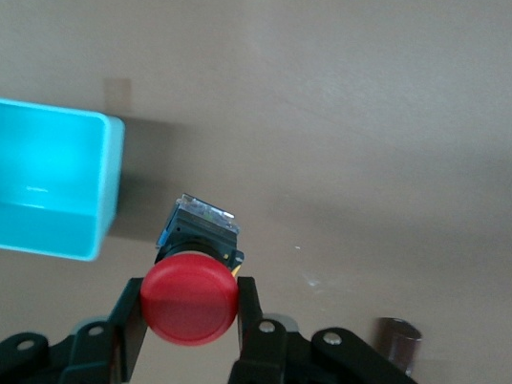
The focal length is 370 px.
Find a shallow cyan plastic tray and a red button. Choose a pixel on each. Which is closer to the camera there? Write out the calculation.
Shallow cyan plastic tray: pixel (7, 174), depth ≈ 33.9 cm
Red button: pixel (187, 292), depth ≈ 14.9 cm
Comparison: 14.9 < 33.9
Closer: red button
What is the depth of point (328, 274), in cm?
34.9
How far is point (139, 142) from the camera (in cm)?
32.9
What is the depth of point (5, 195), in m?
0.343
